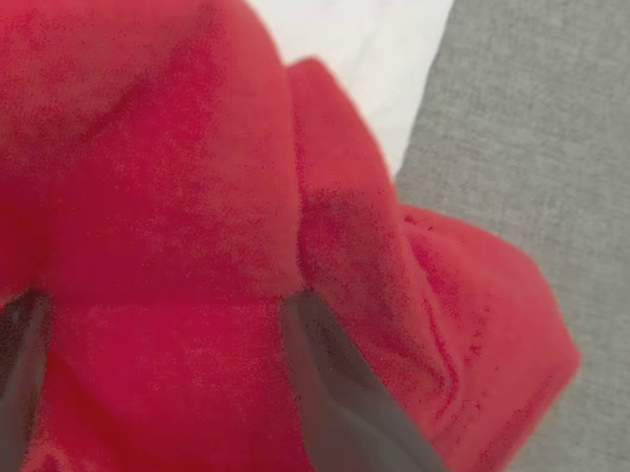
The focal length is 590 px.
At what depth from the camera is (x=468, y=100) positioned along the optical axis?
0.177 meters

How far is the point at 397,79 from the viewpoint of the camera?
172 mm

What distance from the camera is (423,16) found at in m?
0.184

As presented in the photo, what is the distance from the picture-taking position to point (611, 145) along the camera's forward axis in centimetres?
18.4

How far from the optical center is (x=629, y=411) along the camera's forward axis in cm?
15.6

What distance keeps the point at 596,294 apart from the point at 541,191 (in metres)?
0.030

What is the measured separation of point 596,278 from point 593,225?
15 millimetres

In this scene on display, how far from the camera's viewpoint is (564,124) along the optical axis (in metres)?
0.182

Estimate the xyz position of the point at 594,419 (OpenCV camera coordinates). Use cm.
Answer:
(6.6, 4.4, 15.3)

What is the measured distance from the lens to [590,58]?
195 millimetres

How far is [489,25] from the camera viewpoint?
190mm

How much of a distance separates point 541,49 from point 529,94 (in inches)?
0.70

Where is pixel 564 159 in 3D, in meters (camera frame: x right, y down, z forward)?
(0.067, -0.021, 0.178)

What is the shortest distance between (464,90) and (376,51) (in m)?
0.027
